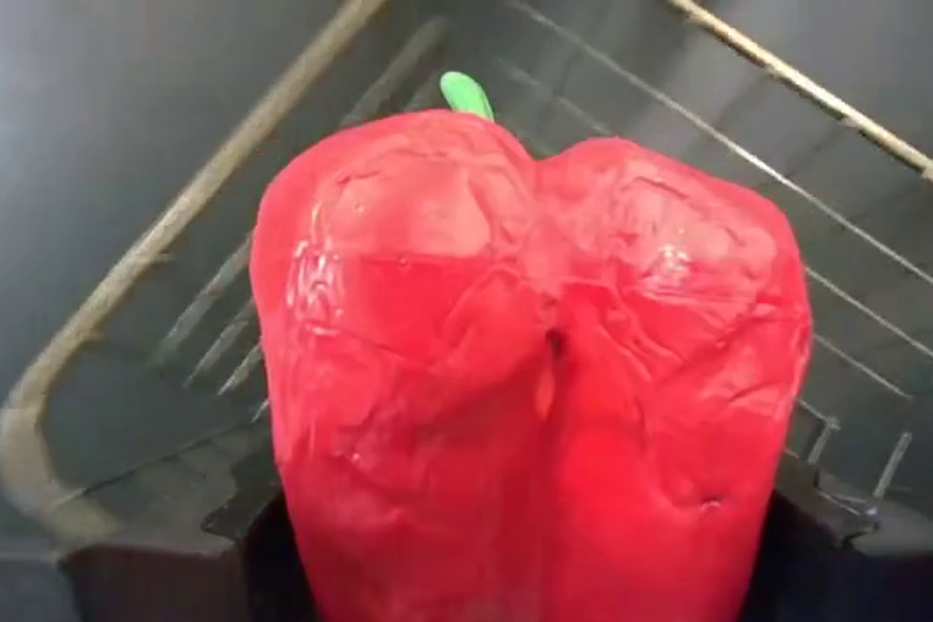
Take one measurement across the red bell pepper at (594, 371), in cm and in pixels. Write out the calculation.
Physical size ≈ 6.3 cm
Opposite edges: (267, 371), (805, 371)
Size in pixels = 805 - 267 = 538 px
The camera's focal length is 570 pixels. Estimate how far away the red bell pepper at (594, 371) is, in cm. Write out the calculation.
Distance from the camera = focal length × physical size / size in pixels = 570 × 6.3 / 538 = 6.7 cm
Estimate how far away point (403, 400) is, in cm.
6.3
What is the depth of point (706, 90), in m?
0.32
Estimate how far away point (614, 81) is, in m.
0.31
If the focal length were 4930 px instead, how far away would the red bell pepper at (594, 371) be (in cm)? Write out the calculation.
Distance from the camera = focal length × physical size / size in pixels = 4930 × 6.3 / 538 = 57.7 cm
